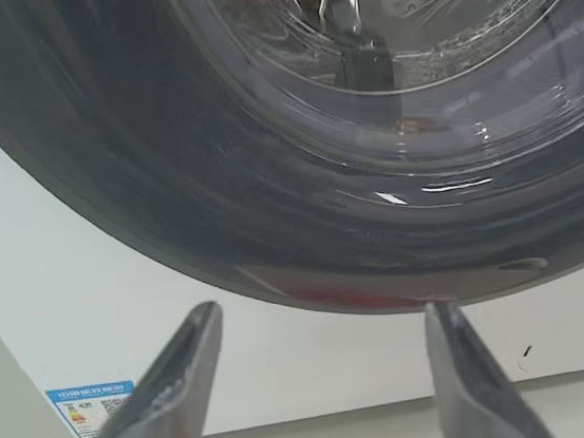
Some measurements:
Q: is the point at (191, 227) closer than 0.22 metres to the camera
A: no
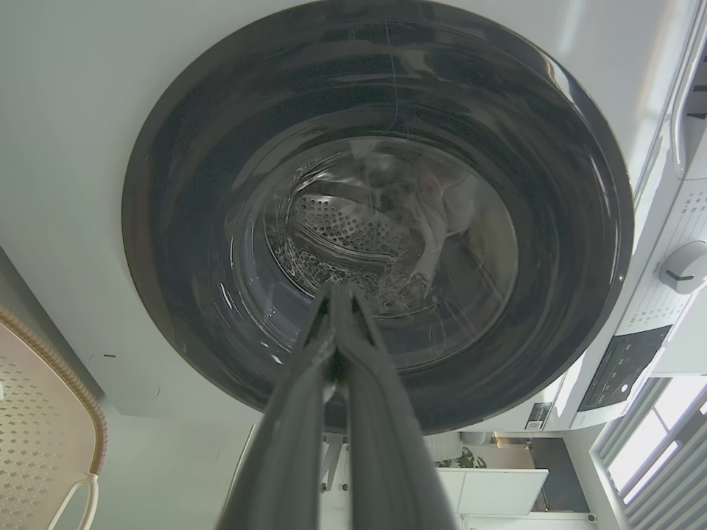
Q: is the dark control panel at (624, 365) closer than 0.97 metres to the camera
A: yes
